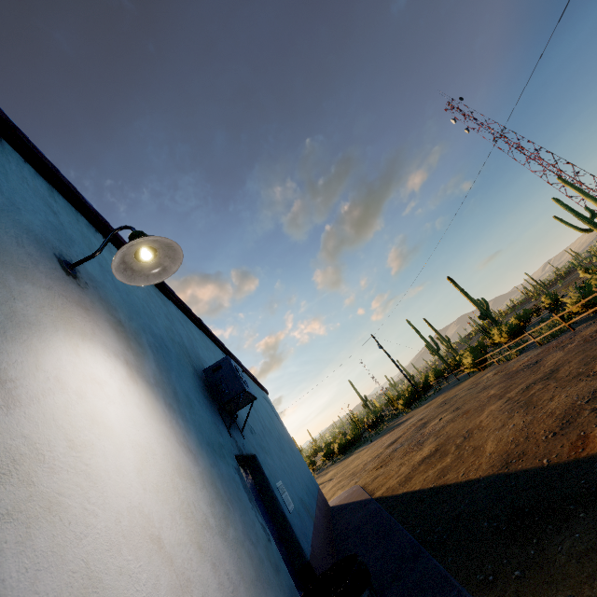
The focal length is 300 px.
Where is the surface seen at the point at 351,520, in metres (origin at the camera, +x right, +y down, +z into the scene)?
(1.36, 5.71, 7.69)

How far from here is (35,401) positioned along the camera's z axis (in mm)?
1187

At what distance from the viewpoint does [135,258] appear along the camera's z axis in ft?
6.86

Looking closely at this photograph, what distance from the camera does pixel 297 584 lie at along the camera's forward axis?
11.2 feet

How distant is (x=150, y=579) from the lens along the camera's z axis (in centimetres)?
122

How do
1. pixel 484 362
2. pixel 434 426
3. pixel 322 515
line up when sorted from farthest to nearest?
pixel 484 362 > pixel 434 426 > pixel 322 515

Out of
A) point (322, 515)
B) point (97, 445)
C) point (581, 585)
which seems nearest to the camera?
point (97, 445)

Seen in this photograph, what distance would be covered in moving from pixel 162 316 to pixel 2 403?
285 cm

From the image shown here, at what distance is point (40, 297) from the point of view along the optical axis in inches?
63.2

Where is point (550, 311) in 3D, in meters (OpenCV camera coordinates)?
(22.57, 1.13, 26.70)

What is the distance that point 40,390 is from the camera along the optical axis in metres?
1.24

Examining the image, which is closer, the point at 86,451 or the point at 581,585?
the point at 86,451

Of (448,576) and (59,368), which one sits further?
(448,576)

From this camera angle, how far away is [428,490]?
606 centimetres

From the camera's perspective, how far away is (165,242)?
6.75ft

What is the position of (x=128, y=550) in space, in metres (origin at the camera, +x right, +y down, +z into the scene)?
(-0.68, 1.01, 1.20)

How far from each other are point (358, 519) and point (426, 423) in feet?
27.9

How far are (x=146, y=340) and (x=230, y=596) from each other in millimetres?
1980

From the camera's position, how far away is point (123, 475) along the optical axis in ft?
4.67

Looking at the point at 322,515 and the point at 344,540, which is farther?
the point at 322,515

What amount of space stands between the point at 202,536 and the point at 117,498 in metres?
0.75

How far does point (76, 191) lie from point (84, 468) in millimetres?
2893

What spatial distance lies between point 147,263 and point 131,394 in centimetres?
90
